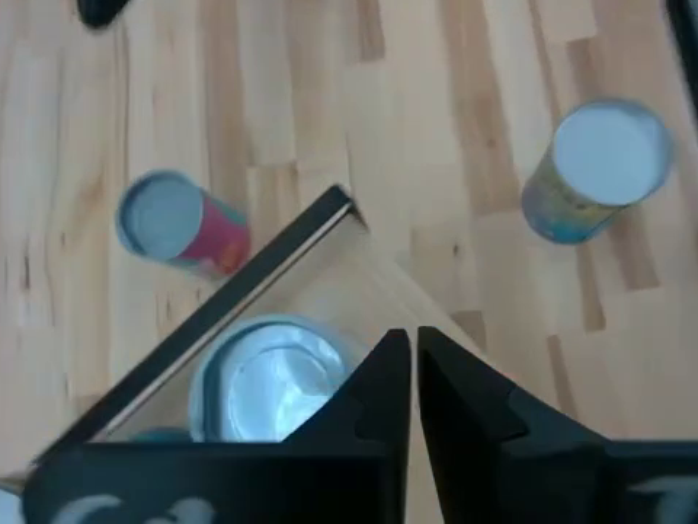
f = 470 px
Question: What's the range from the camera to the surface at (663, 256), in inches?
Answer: 13 inches

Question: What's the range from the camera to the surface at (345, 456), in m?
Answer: 0.04 metres

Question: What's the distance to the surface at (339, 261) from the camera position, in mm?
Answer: 232 millimetres

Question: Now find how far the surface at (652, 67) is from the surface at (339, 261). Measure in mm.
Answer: 327 millimetres

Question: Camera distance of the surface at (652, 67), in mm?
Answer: 371 millimetres

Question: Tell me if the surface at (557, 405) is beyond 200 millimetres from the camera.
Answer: yes

